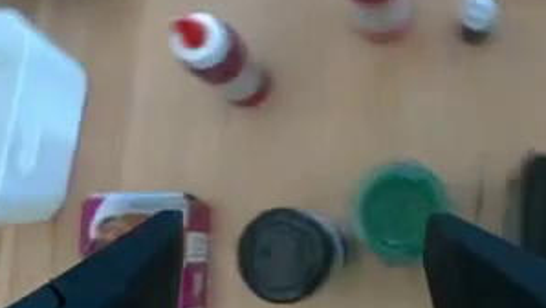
**Question:** If the robot clears objects from right to left in the image, which does it pick first, the green-lidded jar @ (402, 195) or the black-lidded jar @ (292, 246)?
**Answer:** the green-lidded jar

**Question:** A sideways reach starts at the black-lidded jar @ (292, 246) and ends at the green-lidded jar @ (402, 195). Which image direction is that, right or left?
**Answer:** right

